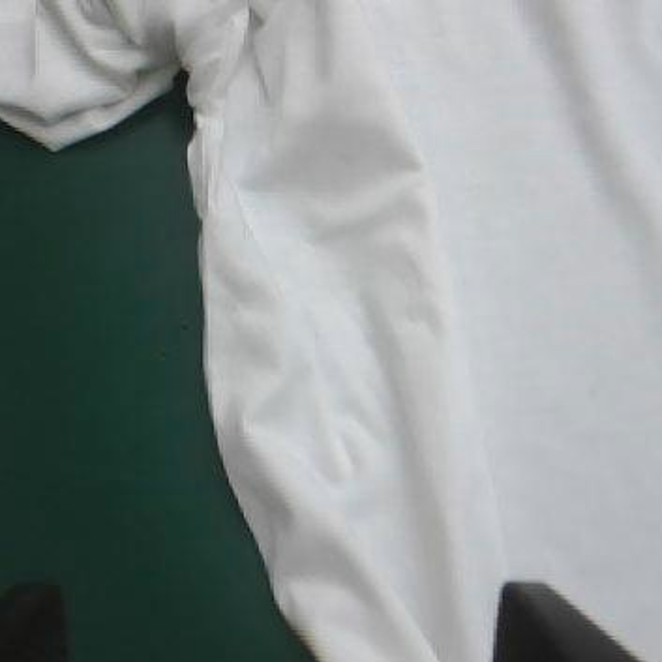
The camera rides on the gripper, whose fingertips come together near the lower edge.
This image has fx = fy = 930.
The bunched sleeve at (x=77, y=74) is the target. How far do I shift sideways and vertically to align? Answer: 8.2cm to the left / 6.3cm up
Project the fingertip-to-bunched sleeve at (x=77, y=74) vector onto the approach axis: how long is it? Answer: 31.2cm
